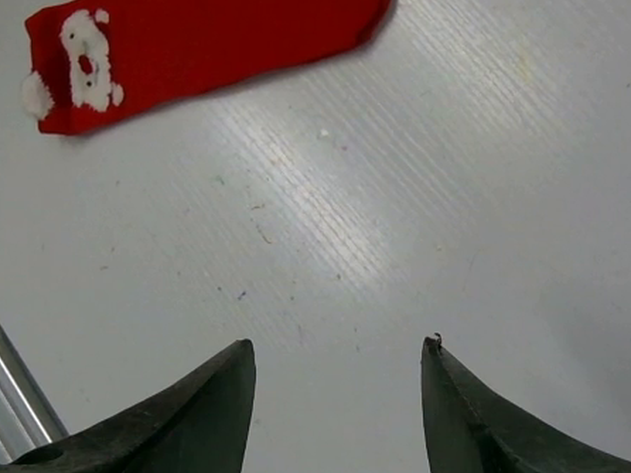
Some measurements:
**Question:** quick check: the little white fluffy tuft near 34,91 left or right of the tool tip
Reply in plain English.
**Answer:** Confirmed: left.

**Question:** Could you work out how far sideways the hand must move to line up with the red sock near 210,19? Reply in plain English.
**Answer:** About 3.1 inches left.

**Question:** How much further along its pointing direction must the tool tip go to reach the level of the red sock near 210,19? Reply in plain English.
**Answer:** Approximately 9.1 inches.

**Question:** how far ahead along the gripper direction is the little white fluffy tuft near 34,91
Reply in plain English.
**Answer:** Estimated 9.1 inches.

